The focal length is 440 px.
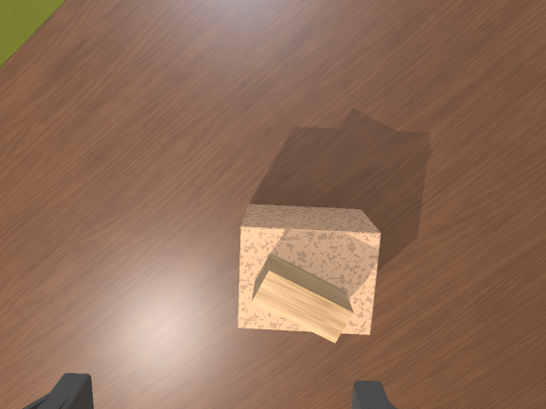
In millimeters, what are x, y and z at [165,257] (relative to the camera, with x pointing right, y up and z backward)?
(-116, -57, -466)

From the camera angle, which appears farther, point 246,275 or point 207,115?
point 207,115

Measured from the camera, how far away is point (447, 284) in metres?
0.467

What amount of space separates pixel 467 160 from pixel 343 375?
0.268 m

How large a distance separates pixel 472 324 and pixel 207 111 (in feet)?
1.187

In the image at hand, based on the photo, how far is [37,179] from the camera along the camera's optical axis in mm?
451

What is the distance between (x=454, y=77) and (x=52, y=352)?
20.52 inches

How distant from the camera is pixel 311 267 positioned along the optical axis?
36.8 cm

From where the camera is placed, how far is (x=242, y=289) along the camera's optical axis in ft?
1.223

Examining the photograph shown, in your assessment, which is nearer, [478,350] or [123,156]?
[123,156]

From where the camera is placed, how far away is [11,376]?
499 mm

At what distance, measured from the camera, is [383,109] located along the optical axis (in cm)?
43.1

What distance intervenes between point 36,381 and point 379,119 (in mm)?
483

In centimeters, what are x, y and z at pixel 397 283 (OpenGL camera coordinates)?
(13.4, -8.5, -46.8)

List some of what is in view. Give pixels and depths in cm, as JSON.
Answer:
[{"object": "box", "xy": [313, 250], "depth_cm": 36.5}, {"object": "block", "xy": [302, 298], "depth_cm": 32.8}]

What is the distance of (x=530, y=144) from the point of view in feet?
1.431

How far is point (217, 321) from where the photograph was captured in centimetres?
48.0

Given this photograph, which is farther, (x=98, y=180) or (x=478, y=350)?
(x=478, y=350)
